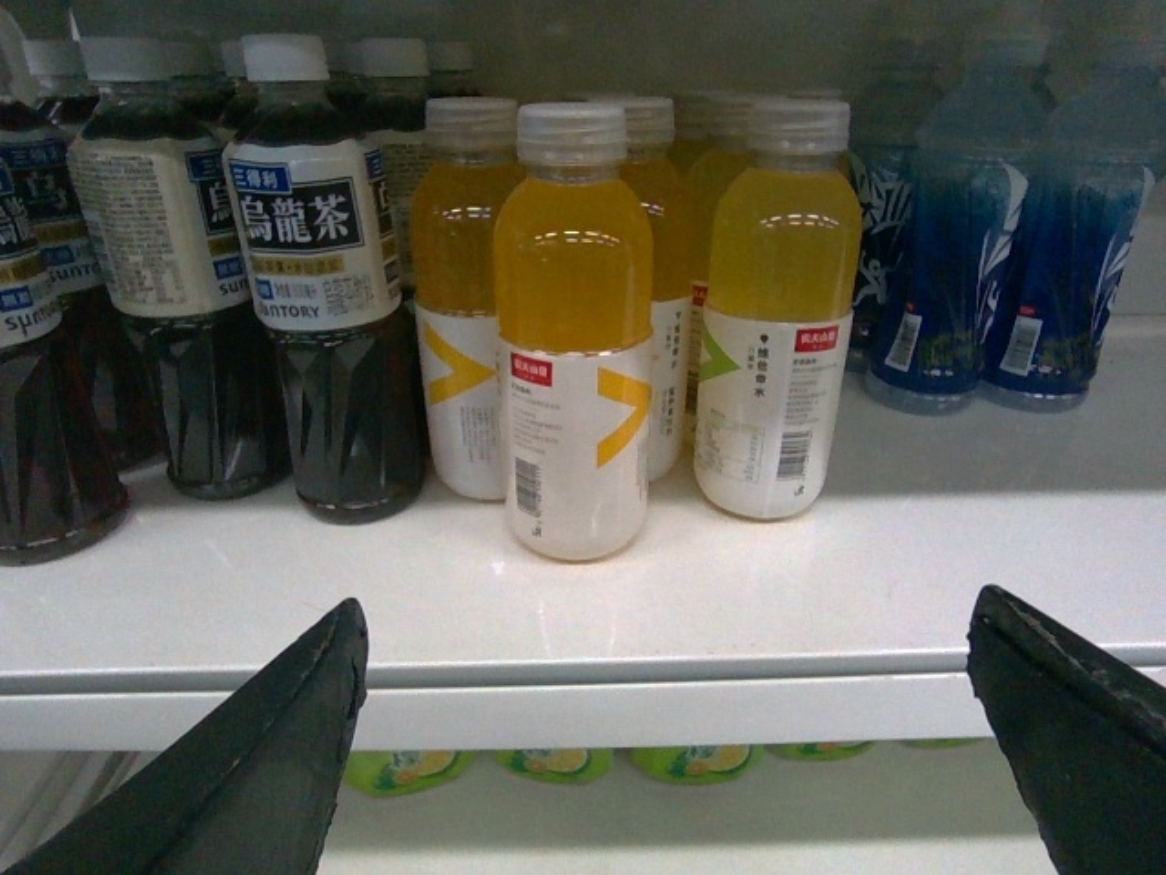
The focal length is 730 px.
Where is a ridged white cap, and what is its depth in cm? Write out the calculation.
Location: (560, 135)
Endpoints: (518, 133), (625, 133)
Span in pixels = 625 - 518 = 107 px
Physical span ≈ 3.9 cm
Depth = focal length · physical span / span in pixels = 730 · 3.9 / 107 = 26.6 cm
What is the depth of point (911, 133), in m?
0.456
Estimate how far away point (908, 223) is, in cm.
46.1
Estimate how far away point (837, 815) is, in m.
0.474
